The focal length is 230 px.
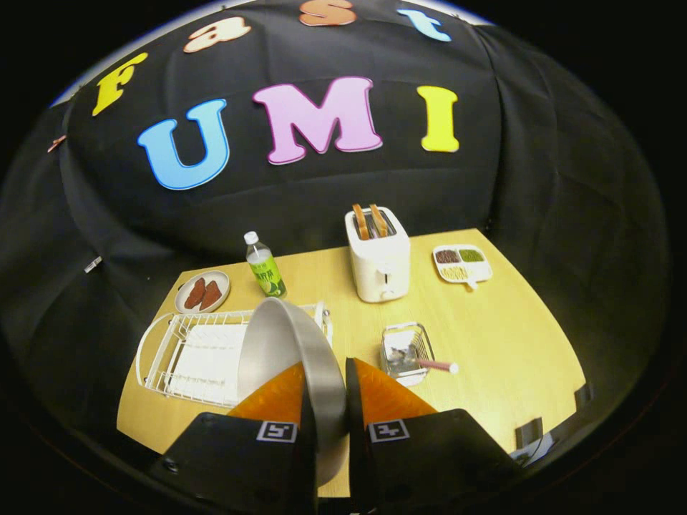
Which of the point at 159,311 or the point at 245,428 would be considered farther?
the point at 159,311

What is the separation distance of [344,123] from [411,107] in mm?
227

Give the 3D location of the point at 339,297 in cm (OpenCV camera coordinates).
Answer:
(-0.9, 11.2, 57.1)

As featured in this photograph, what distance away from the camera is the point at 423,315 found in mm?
486

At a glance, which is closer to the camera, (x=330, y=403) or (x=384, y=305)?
(x=330, y=403)

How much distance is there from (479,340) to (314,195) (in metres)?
0.645

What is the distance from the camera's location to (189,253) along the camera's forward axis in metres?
0.769

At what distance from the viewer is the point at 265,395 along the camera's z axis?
0.092 metres

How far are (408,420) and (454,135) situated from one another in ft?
2.876

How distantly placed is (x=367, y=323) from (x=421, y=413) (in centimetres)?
42.8

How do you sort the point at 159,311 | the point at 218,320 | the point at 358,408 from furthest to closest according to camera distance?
the point at 159,311 → the point at 218,320 → the point at 358,408

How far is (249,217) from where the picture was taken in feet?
2.373

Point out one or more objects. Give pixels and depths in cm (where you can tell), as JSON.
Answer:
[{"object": "toaster", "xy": [378, 257], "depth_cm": 45.5}, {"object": "metal plate", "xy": [281, 343]}, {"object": "white dish rack", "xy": [184, 357], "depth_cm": 42.5}, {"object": "divided tray", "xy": [461, 263], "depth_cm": 58.8}, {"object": "small basket", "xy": [411, 347], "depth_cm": 39.3}, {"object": "spoon", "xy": [439, 365]}]

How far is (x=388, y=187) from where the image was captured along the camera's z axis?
73.7 centimetres

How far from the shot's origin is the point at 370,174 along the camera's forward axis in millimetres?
701

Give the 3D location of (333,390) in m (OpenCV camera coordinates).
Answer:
(-0.004, 0.075, 0.099)

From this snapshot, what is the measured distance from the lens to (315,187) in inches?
27.46

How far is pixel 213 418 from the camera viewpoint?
5.8 centimetres
